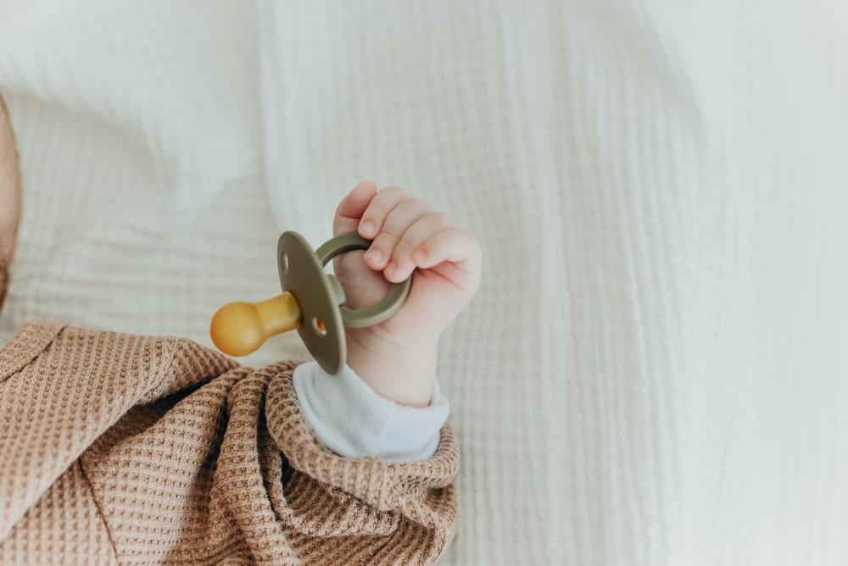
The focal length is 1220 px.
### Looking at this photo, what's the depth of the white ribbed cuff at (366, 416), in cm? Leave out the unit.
37.7

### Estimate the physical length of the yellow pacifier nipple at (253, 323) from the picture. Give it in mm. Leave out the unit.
25

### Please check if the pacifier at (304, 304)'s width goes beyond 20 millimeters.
Yes.

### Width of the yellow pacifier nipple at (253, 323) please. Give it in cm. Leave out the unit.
1.3

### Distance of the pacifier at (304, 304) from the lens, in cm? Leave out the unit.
33.3

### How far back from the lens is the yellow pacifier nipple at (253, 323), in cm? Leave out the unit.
32.6

